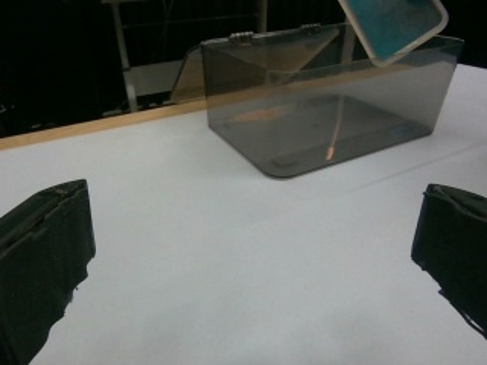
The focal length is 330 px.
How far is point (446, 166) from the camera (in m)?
0.315
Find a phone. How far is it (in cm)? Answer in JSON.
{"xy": [396, 25], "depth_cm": 34.4}
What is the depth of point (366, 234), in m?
0.239
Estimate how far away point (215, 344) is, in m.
0.174
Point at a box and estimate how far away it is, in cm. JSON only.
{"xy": [308, 108], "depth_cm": 27.4}
